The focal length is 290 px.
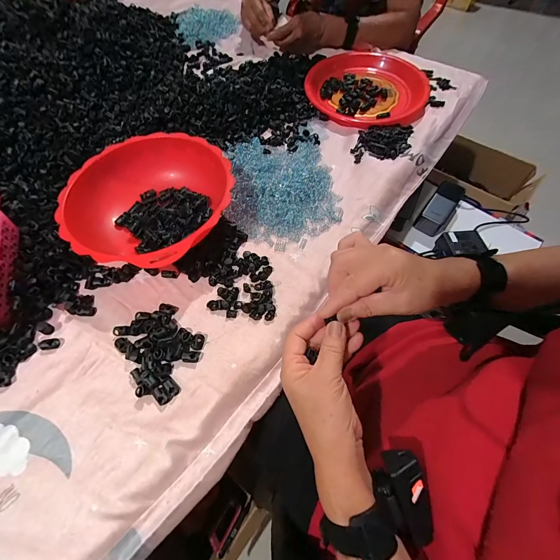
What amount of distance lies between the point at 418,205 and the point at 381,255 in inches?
19.35

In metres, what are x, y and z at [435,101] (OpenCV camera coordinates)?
(0.346, -0.397, 0.626)

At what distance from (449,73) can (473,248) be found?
0.455m

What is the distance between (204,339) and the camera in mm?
380

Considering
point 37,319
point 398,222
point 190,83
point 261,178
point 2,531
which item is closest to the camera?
point 2,531

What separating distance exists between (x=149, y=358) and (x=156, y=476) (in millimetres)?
127

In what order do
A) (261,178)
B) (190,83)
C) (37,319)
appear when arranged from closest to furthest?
(37,319) < (261,178) < (190,83)

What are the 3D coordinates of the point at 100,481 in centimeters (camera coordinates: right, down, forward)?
(-19.5, 21.8, 31.6)

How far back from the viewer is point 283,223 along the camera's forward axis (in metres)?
0.460

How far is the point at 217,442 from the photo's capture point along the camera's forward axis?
335 mm

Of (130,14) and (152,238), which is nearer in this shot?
(152,238)

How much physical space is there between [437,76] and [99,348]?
2.970ft

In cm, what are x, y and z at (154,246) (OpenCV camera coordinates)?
(-18.7, -5.1, 42.4)

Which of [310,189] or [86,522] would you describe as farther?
[310,189]

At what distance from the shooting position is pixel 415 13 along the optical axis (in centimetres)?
74.7

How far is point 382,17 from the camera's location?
2.285ft

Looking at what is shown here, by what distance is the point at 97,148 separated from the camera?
53.5 centimetres

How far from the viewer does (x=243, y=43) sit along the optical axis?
2.488ft

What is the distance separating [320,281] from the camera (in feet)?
1.360

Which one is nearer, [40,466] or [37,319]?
[40,466]

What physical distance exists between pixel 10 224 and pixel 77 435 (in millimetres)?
323

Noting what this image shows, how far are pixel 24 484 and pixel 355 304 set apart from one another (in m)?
0.402

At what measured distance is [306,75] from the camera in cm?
62.0
